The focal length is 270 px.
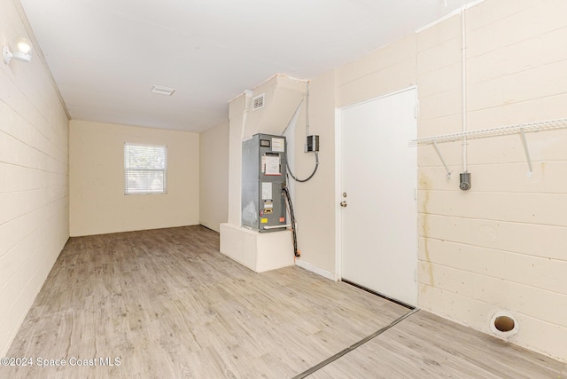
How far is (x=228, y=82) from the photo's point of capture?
3.72 m

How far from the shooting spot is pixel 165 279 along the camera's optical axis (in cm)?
334

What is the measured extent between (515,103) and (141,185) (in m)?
7.13

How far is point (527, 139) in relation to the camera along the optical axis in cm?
189

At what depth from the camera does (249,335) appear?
2.14 metres

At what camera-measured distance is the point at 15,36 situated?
2.00m

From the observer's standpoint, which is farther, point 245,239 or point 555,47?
point 245,239

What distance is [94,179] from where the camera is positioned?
6125mm

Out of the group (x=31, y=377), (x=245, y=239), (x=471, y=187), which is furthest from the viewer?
(x=245, y=239)

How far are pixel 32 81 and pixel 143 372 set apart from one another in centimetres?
280

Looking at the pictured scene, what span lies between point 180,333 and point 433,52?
324 cm

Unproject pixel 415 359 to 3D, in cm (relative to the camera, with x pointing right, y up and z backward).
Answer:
(91, -117, -184)

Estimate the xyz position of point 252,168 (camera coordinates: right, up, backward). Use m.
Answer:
(-0.45, 0.31, -3.93)

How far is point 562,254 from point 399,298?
134 cm

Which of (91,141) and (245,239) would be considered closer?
(245,239)

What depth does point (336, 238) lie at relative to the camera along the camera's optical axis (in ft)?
10.7

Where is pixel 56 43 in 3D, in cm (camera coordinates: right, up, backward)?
(-227, 146, -266)

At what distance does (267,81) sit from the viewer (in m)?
3.67

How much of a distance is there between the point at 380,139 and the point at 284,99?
145 centimetres

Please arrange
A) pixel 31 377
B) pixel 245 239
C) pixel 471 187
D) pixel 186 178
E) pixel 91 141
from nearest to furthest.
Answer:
pixel 31 377 → pixel 471 187 → pixel 245 239 → pixel 91 141 → pixel 186 178

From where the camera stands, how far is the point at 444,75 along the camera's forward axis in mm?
2334

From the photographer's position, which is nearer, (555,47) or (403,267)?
(555,47)

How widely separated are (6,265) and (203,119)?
178 inches
